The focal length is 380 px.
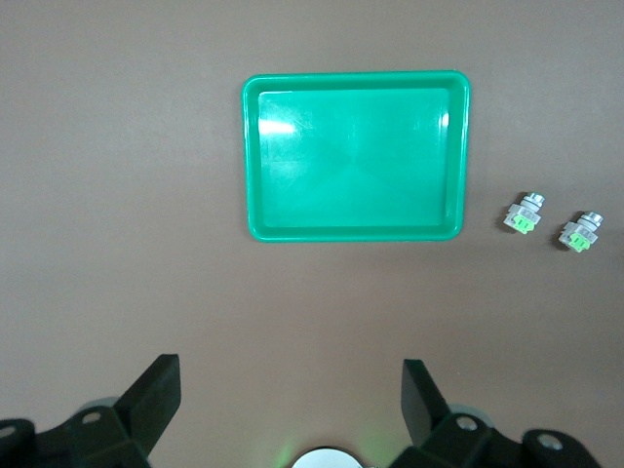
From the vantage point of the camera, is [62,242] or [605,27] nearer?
[605,27]

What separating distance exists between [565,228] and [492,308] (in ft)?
0.571

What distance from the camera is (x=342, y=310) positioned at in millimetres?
654

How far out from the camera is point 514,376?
67.5cm

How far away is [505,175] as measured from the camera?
1.965ft

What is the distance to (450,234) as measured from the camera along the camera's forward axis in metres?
0.596

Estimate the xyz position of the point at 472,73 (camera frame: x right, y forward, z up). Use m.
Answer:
(0.237, 0.566, 0.249)

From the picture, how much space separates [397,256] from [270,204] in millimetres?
227

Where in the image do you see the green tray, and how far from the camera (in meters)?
[356,156], 0.595 meters

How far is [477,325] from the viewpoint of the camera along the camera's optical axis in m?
0.655

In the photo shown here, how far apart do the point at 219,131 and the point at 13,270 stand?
44.1 cm

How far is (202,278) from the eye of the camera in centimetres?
64.6

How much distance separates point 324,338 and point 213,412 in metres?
0.259

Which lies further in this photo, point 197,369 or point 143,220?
point 197,369

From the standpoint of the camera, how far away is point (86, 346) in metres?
0.680

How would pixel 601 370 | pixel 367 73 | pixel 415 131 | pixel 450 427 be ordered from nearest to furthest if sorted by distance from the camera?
pixel 450 427
pixel 367 73
pixel 415 131
pixel 601 370

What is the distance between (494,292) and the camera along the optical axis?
641mm

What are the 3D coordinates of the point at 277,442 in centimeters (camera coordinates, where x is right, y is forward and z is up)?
(-7.2, 71.6, -38.9)
